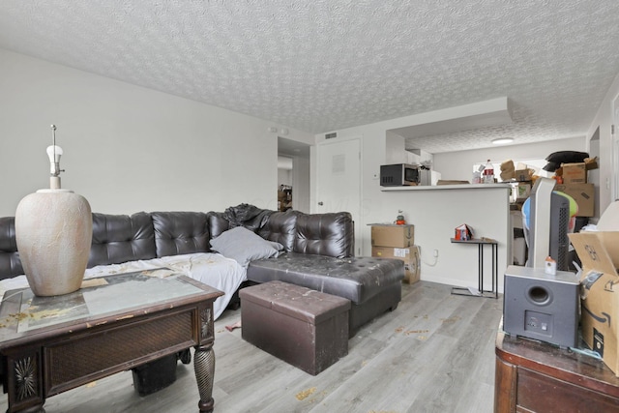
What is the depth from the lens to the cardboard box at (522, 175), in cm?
494.9
